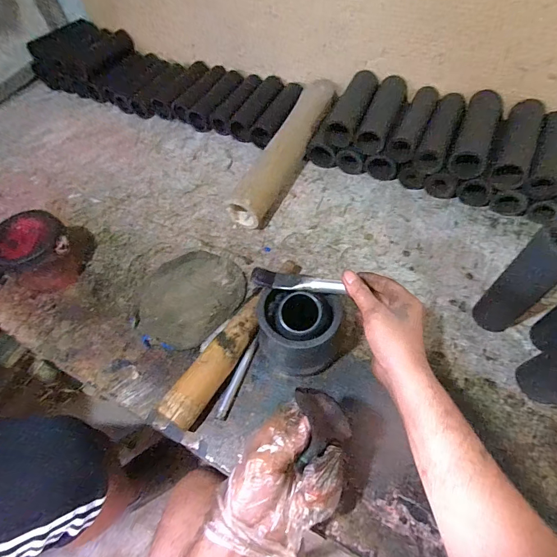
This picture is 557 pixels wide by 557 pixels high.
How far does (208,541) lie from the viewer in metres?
0.327

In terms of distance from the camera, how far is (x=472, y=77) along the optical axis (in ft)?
2.072

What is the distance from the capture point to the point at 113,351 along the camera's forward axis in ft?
1.694

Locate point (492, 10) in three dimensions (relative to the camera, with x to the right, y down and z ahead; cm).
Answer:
(34.3, -42.9, 55.8)

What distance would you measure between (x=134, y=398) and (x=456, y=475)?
0.396 metres

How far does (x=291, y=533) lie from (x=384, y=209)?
0.524 meters

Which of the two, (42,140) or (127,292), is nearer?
(127,292)

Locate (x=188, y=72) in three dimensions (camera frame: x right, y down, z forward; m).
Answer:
(-0.219, -0.502, 0.846)

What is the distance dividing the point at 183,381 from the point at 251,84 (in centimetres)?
70.5

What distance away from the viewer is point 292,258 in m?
0.599

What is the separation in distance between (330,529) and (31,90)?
1210mm

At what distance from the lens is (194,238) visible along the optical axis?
25.14 inches

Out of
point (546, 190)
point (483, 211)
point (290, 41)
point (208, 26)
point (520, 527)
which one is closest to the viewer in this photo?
point (520, 527)

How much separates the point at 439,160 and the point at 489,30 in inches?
8.67

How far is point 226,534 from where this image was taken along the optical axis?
319 mm

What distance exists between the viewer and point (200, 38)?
0.870 m

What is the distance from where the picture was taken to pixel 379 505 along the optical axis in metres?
0.397

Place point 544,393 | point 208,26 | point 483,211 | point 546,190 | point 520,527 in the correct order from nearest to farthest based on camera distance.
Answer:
point 520,527 → point 544,393 → point 546,190 → point 483,211 → point 208,26

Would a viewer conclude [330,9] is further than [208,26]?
No

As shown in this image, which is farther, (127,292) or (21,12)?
(21,12)

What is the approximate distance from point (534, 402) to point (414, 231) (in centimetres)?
30.8

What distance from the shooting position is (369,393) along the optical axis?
46.7 cm

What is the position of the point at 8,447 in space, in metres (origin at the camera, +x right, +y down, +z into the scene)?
(-0.478, 0.298, 0.614)
